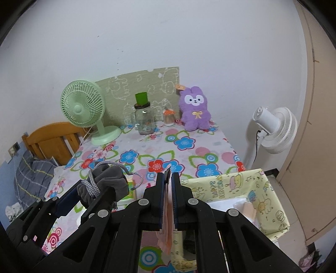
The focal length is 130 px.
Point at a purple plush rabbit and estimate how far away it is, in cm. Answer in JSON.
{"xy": [195, 109], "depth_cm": 54.6}
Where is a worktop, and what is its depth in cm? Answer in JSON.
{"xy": [134, 151], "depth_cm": 49.3}
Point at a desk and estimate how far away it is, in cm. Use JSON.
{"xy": [189, 147], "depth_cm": 47.8}
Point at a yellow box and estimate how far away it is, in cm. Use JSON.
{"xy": [241, 189], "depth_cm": 24.2}
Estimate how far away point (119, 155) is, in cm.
47.9
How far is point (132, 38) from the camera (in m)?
0.452
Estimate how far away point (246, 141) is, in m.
0.795
